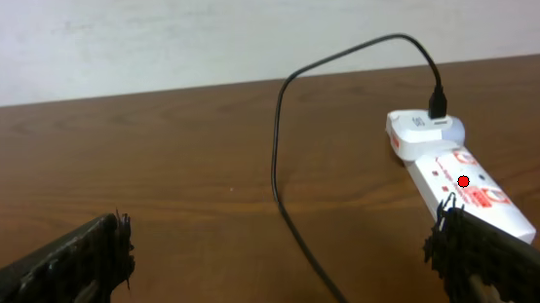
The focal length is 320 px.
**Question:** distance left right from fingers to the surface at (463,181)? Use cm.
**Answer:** 18.0 to the right

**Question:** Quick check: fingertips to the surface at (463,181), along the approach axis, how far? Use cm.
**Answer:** 18.2

